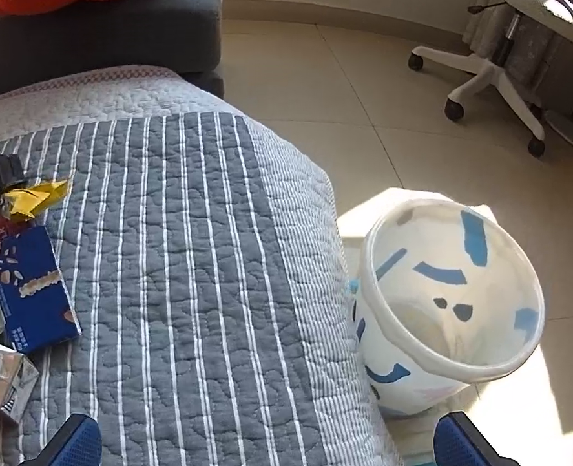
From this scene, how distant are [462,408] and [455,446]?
650mm

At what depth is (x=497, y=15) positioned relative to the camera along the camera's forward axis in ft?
4.268

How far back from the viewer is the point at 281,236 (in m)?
0.413

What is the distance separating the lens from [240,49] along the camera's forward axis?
1369mm

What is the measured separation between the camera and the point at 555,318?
788 mm

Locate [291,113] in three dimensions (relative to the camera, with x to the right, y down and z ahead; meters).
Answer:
(0.017, -0.348, 1.119)

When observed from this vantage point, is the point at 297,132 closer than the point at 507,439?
No

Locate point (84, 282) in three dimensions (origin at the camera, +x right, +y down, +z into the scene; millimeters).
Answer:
(-195, 42, 350)

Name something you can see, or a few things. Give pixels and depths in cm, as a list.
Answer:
- bin (449, 300): 51.6 cm

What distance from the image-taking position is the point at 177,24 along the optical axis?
1.922ft

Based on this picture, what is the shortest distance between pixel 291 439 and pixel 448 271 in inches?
12.50

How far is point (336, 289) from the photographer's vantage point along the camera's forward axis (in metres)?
0.387

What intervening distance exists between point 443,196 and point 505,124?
2.178 feet

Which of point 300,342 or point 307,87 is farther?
point 307,87

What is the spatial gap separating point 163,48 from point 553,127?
5.350 feet

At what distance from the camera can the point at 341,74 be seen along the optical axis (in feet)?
4.385

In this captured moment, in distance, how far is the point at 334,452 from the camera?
0.281 meters

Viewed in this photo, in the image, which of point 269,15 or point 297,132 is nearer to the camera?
point 297,132
